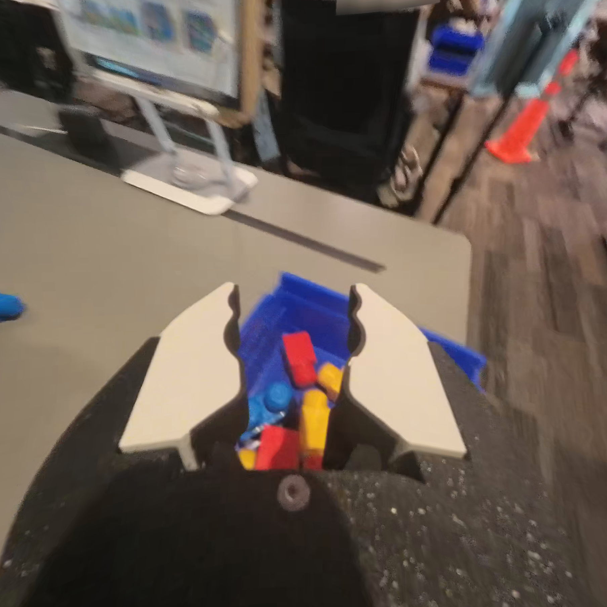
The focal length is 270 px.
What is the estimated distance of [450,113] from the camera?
1.521 meters

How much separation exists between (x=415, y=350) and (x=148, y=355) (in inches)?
3.29

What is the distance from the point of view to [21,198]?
0.465 meters

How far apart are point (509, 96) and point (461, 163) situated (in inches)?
74.48

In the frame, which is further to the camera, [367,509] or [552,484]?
[552,484]

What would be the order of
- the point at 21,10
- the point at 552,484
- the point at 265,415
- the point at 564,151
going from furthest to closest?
1. the point at 564,151
2. the point at 21,10
3. the point at 552,484
4. the point at 265,415

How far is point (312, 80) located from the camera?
1018mm

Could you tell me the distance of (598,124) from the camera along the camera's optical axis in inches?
132.10

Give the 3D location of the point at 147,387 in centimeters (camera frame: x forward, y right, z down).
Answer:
(7.1, -4.2, 2.3)

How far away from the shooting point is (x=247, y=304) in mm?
387

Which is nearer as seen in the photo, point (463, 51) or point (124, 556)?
point (124, 556)

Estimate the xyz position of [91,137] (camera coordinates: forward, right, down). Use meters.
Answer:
(0.583, -0.466, -0.362)

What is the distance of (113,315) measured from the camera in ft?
1.152

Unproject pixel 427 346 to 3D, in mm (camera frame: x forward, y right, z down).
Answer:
(91, 41, 14)

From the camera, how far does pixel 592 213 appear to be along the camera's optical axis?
211.6 cm

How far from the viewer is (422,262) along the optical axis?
0.479m

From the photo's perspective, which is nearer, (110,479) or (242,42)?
(110,479)

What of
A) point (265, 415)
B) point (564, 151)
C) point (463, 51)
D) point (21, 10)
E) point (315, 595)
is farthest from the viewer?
point (564, 151)

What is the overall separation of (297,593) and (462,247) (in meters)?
0.580

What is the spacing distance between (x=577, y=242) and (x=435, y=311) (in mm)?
2217

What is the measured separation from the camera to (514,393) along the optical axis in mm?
1166

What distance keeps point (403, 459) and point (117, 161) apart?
73.3cm

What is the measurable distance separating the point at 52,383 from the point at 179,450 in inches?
13.69
